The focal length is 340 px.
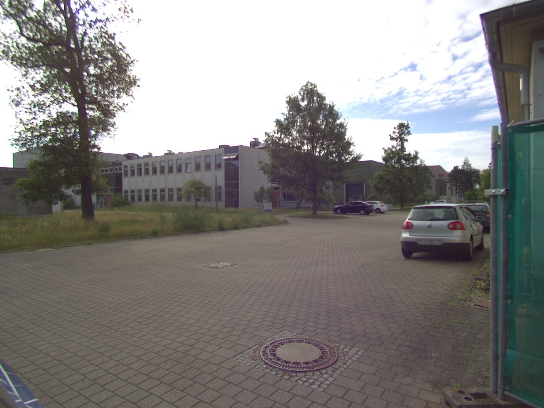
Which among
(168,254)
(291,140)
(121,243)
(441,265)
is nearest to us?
(441,265)

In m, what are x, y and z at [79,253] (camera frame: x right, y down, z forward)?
(-5.76, 1.43, 10.16)

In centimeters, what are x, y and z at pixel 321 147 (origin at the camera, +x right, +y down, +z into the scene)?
(418, -462, 2826)

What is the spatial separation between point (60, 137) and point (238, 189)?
2862 centimetres

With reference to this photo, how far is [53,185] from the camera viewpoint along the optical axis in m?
19.1

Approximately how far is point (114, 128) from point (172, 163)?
25.8m

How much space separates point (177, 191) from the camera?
48.0 m

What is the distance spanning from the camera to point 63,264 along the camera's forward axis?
340 inches

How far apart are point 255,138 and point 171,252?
4286cm

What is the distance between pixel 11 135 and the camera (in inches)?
727

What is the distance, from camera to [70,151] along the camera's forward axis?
17693mm

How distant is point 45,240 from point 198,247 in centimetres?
508

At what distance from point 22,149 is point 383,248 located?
20304 mm

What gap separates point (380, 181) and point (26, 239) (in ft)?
169

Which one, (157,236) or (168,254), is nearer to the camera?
(168,254)

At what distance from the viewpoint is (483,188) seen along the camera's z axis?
72.0 metres

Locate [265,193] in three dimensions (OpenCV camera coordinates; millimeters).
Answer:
(-824, -1377, 44876)

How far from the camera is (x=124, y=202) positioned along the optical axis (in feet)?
166

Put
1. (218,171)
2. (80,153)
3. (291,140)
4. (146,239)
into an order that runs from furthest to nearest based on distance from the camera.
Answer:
1. (218,171)
2. (291,140)
3. (80,153)
4. (146,239)

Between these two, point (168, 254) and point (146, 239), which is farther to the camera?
point (146, 239)

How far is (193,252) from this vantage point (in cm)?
1079

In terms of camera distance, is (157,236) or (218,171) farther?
(218,171)

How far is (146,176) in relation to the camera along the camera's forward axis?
52172mm
